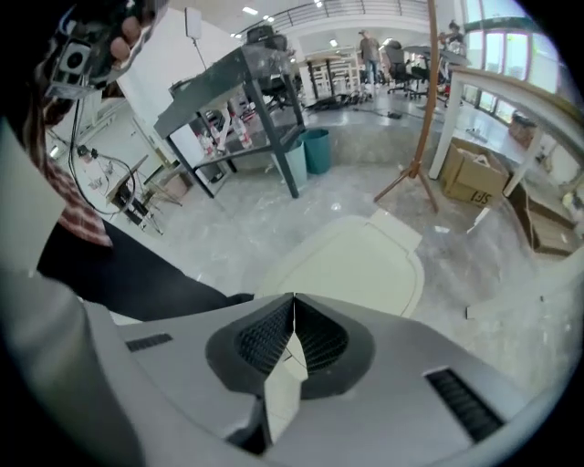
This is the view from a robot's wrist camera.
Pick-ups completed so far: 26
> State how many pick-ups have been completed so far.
So far, 26 pick-ups have been completed.
> Depth reading at the teal bucket at [316, 150] (mm)? Answer in a sentence.
The teal bucket at [316, 150] appears at a camera distance of 865 millimetres.
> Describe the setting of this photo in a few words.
An indoor workshop or lab space
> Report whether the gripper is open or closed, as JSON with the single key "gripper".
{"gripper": "closed"}
> Estimate the camera's range to the point at [356, 211]. Measure in mm. Answer in a sentence.
The picture puts the point at [356, 211] at a depth of 766 millimetres.
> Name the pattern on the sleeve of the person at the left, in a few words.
Red plaid check
